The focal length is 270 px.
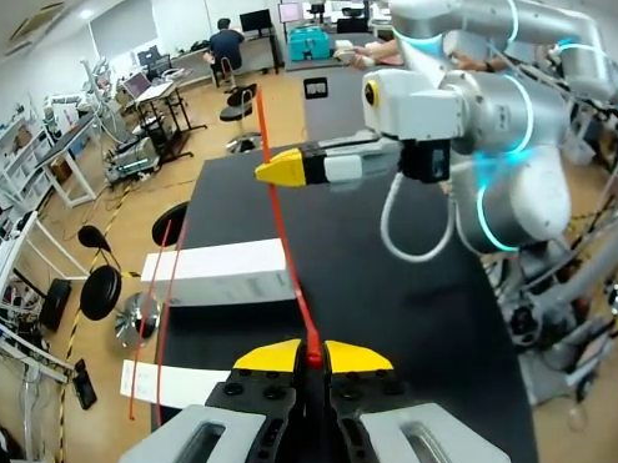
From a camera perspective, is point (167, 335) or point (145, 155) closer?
point (167, 335)

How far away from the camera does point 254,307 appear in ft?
1.574

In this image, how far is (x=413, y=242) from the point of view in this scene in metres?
0.534

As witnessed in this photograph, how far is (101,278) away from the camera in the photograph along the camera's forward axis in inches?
42.49

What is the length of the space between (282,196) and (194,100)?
394.9 centimetres

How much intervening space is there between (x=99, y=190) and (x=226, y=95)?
2.287 m

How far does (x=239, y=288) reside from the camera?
439 mm

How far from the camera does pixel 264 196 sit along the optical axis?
679 millimetres

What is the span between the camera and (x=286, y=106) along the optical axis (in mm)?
2848

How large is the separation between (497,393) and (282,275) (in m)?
0.435

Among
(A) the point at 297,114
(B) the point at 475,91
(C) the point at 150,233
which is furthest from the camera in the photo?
(A) the point at 297,114

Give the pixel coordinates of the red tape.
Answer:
[285,246]

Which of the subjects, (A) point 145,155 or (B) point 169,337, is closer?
(B) point 169,337

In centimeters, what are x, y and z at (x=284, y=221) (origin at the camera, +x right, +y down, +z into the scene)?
(-5.8, -2.3, 61.3)

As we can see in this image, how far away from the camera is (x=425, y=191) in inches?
24.74

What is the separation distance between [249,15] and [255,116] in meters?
2.228

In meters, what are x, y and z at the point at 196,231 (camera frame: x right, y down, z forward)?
(-0.283, 0.000, 0.625)

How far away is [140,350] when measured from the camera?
1202 mm
